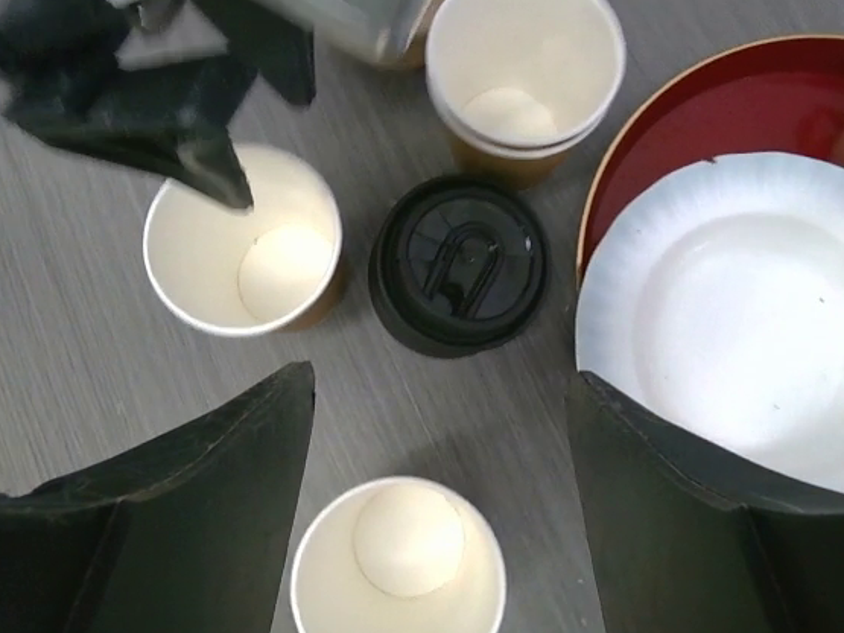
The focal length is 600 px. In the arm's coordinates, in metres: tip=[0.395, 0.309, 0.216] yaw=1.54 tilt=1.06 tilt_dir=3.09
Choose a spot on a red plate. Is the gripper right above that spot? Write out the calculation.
Red plate: at (788, 92)
Where the gripper would land: (430, 407)
Offset right in the image ≈ 0.221 m
Offset up in the image ≈ 0.196 m
Image right, in the arm's axes = (cos(yaw), sin(yaw)) = (cos(1.54), sin(1.54)) = (0.031, 1.000)
Image up, in the arm's axes = (-sin(yaw), cos(yaw)) = (-1.000, 0.031)
Move = offset right × image right + offset up × image up = 0.221 × (0.031, 1.000) + 0.196 × (-1.000, 0.031) = (-0.189, 0.227) m
Goal = tip + move = (0.395, 0.309) + (-0.189, 0.227) = (0.206, 0.536) m
Distance to move = √((-0.189)² + 0.227²) = 0.295 m
Lined up (within 0.02 m)? 0.295 ≥ 0.02, so no
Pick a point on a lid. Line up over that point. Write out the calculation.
Lid: at (456, 274)
Where the gripper would land: (430, 407)
Offset right in the image ≈ 0.011 m
Offset up in the image ≈ 0.061 m
Image right, in the arm's axes = (cos(yaw), sin(yaw)) = (cos(1.54), sin(1.54)) = (0.031, 1.000)
Image up, in the arm's axes = (-sin(yaw), cos(yaw)) = (-1.000, 0.031)
Move = offset right × image right + offset up × image up = 0.011 × (0.031, 1.000) + 0.061 × (-1.000, 0.031) = (-0.061, 0.013) m
Goal = tip + move = (0.395, 0.309) + (-0.061, 0.013) = (0.334, 0.322) m
Distance to move = √((-0.061)² + 0.013²) = 0.062 m
Lined up before the move (within 0.02 m)? 0.062 ≥ 0.02, so no
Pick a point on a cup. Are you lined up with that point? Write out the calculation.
Cup: at (254, 273)
Where the gripper would land: (430, 407)
Offset right in the image ≈ -0.104 m
Offset up in the image ≈ 0.077 m
Image right, in the arm's axes = (cos(yaw), sin(yaw)) = (cos(1.54), sin(1.54)) = (0.031, 1.000)
Image up, in the arm's axes = (-sin(yaw), cos(yaw)) = (-1.000, 0.031)
Move = offset right × image right + offset up × image up = -0.104 × (0.031, 1.000) + 0.077 × (-1.000, 0.031) = (-0.080, -0.102) m
Goal = tip + move = (0.395, 0.309) + (-0.080, -0.102) = (0.315, 0.207) m
Distance to move = √((-0.080)² + (-0.102)²) = 0.130 m
Lined up (within 0.02 m)? 0.130 ≥ 0.02, so no
